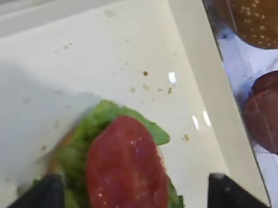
How far does the arm still need to advance before the fingertips are even with the tomato slice located at 127,187? Reply in plain English. Estimated 0.047 m.
How far do I need to slide sideways to line up with the tomato slice located at 127,187? Reply in plain English. It comes to 0.004 m to the left.
